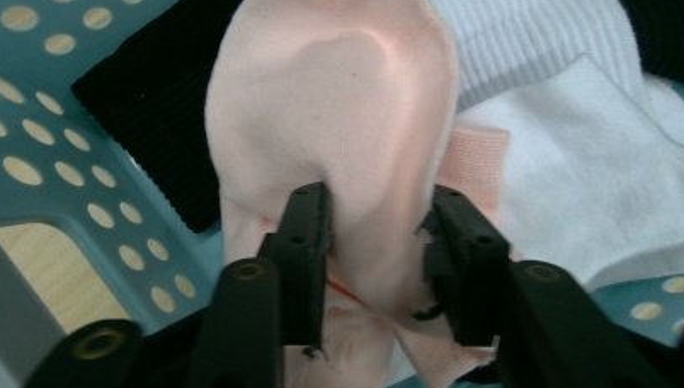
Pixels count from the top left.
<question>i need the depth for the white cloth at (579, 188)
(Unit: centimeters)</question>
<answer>~12.2 cm</answer>
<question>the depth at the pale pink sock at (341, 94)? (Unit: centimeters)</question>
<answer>~9.5 cm</answer>
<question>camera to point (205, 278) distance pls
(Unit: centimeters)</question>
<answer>~13.5 cm</answer>
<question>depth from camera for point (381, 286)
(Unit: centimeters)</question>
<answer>~9.3 cm</answer>
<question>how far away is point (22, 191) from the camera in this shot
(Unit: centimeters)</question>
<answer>~8.7 cm</answer>
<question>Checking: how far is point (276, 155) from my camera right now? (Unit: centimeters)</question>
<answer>~10.0 cm</answer>
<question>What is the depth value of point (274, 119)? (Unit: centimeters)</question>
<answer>~9.8 cm</answer>
